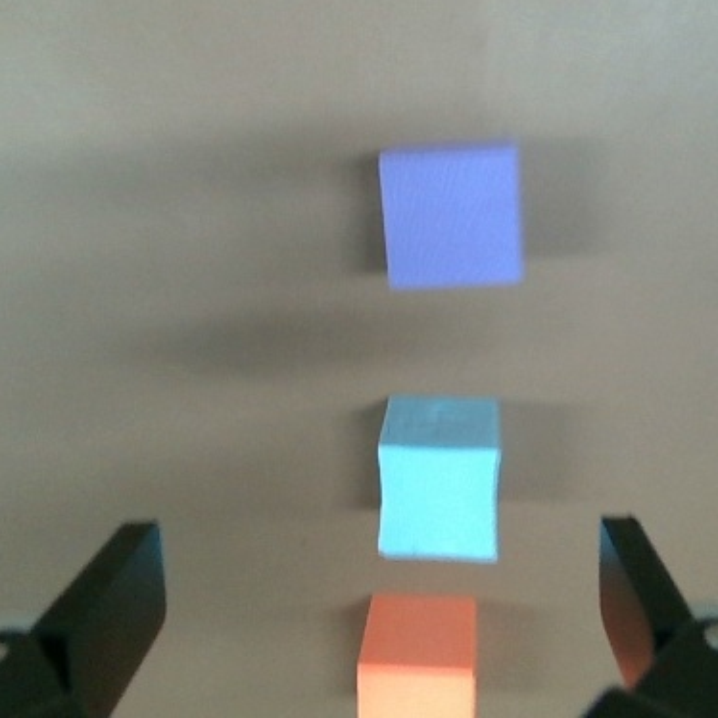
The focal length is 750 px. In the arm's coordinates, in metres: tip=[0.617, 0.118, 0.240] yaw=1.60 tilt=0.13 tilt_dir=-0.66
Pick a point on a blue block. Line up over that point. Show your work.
Blue block: pixel (442, 475)
Where the gripper would land: (443, 275)
Offset right in the picture: about 0.003 m
Offset up in the picture: about -0.085 m
Picture right, in the arm's axes = (cos(yaw), sin(yaw)) = (cos(1.60), sin(1.60)) = (-0.029, 1.000)
Picture up, in the arm's axes = (-sin(yaw), cos(yaw)) = (-1.000, -0.029)
Move = offset right * picture right + offset up * picture up = 0.003 * (-0.029, 1.000) + (-0.085) * (-1.000, -0.029) = (0.085, 0.005) m
Target = tip + move = (0.617, 0.118) + (0.085, 0.005) = (0.702, 0.123) m
Distance to move = sqrt(0.085^2 + 0.005^2) = 0.085 m
Lined up to begin with (within 0.02 m)? 0.085 >= 0.02, so no
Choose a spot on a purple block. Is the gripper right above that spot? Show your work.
Purple block: pixel (450, 215)
Where the gripper would land: (443, 275)
Offset right in the picture: about 0.007 m
Offset up in the picture: about 0.042 m
Picture right, in the arm's axes = (cos(yaw), sin(yaw)) = (cos(1.60), sin(1.60)) = (-0.029, 1.000)
Picture up, in the arm's axes = (-sin(yaw), cos(yaw)) = (-1.000, -0.029)
Move = offset right * picture right + offset up * picture up = 0.007 * (-0.029, 1.000) + 0.042 * (-1.000, -0.029) = (-0.042, 0.006) m
Target = tip + move = (0.617, 0.118) + (-0.042, 0.006) = (0.575, 0.124) m
Distance to move = sqrt((-0.042)^2 + 0.006^2) = 0.042 m
Lined up (within 0.02 m)? 0.042 >= 0.02, so no
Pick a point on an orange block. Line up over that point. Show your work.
Orange block: pixel (417, 655)
Where the gripper would land: (443, 275)
Offset right in the picture: about -0.013 m
Offset up in the picture: about -0.203 m
Picture right, in the arm's axes = (cos(yaw), sin(yaw)) = (cos(1.60), sin(1.60)) = (-0.029, 1.000)
Picture up, in the arm's axes = (-sin(yaw), cos(yaw)) = (-1.000, -0.029)
Move = offset right * picture right + offset up * picture up = -0.013 * (-0.029, 1.000) + (-0.203) * (-1.000, -0.029) = (0.203, -0.007) m
Target = tip + move = (0.617, 0.118) + (0.203, -0.007) = (0.820, 0.111) m
Distance to move = sqrt(0.203^2 + (-0.007)^2) = 0.203 m
Lined up to begin with (within 0.02 m)? 0.203 >= 0.02, so no
